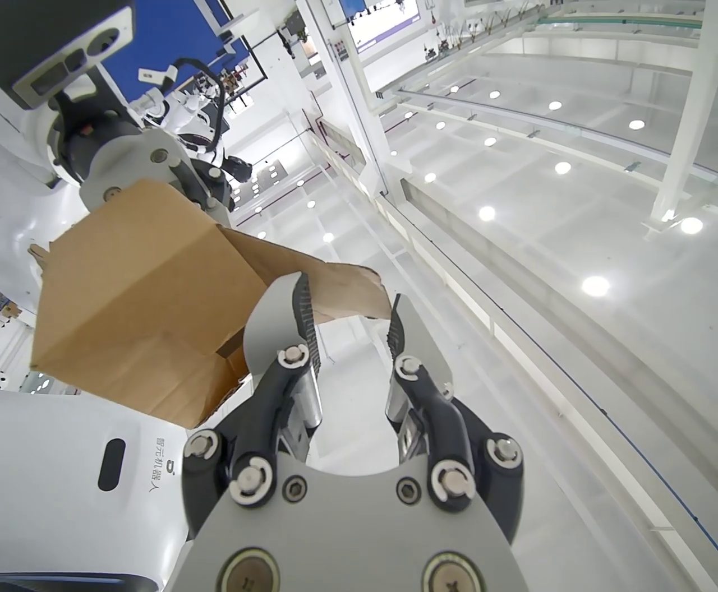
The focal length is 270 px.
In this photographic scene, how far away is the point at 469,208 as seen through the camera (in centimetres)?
470.9

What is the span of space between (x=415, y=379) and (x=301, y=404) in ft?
0.123

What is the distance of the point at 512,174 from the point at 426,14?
12.800ft

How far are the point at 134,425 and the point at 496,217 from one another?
5.055 meters

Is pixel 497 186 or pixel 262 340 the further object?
pixel 497 186

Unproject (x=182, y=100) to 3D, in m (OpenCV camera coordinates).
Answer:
(-1.116, -1.358, 1.694)

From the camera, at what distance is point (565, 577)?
2411mm

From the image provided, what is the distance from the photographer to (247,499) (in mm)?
53

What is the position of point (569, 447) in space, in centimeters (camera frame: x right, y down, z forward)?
(254.1, 166.2, 294.1)

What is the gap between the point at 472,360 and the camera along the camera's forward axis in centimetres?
409.6

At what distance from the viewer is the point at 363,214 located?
269.27 inches

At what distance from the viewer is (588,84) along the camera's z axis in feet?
13.944

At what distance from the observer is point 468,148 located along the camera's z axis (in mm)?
5381

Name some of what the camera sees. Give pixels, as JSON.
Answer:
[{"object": "carton", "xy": [128, 292]}]

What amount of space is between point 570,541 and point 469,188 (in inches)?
205.74

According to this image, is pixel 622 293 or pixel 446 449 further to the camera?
pixel 622 293

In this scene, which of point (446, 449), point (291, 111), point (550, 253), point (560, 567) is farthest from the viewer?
point (291, 111)

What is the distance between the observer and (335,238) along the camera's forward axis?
21.912 feet
